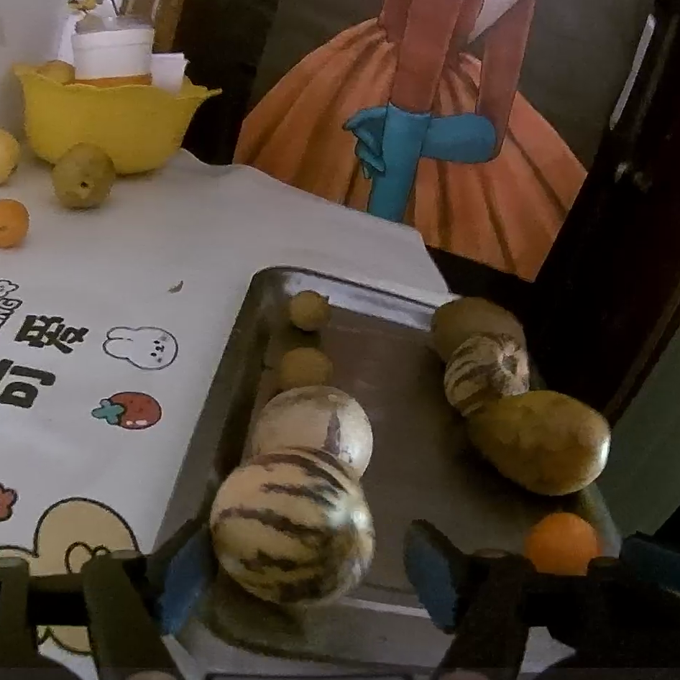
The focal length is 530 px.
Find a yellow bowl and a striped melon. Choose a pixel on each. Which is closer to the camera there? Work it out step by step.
Yellow bowl: pixel (136, 125), depth: about 42.8 cm
Striped melon: pixel (292, 533), depth: about 13.1 cm
Compare the depths: 13.1 < 42.8
Closer: striped melon
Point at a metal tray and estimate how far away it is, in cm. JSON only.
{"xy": [424, 472], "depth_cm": 25.6}
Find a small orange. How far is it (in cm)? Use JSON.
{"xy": [5, 222], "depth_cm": 30.0}
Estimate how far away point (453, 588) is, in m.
0.101
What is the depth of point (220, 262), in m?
0.383
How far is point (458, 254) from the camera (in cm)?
91.5
